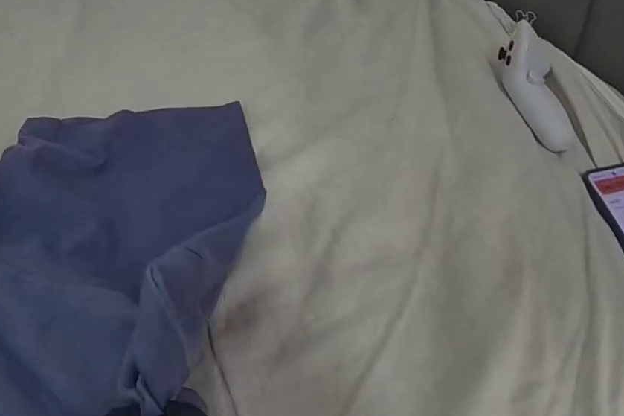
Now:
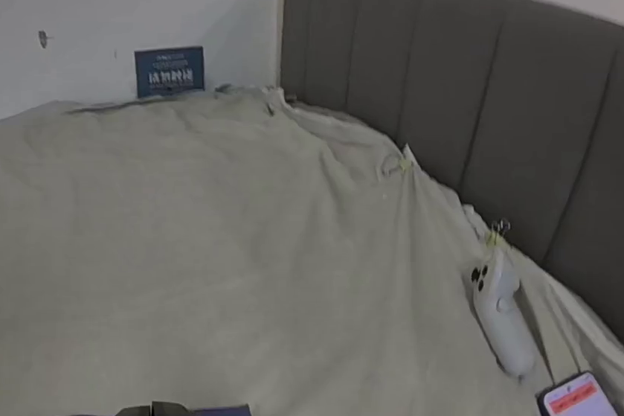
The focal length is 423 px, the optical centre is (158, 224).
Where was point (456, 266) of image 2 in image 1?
[481, 49]
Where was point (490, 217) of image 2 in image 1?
[515, 11]
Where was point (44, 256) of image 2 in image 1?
[48, 48]
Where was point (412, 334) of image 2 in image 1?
[437, 93]
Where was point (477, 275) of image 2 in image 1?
[504, 52]
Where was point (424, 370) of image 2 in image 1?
[453, 124]
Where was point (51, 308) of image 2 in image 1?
[52, 82]
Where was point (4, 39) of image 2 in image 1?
out of view
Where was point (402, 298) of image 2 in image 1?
[424, 63]
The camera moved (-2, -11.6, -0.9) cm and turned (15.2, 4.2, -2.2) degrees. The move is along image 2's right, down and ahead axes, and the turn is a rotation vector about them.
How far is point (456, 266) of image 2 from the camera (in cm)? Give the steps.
Same point in image 1: (481, 49)
Lens distortion: too large to triangulate
Estimated depth ~ 38.2 cm
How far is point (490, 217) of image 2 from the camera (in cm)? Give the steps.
Same point in image 1: (515, 11)
Lens distortion: too large to triangulate
Estimated depth ~ 41.2 cm
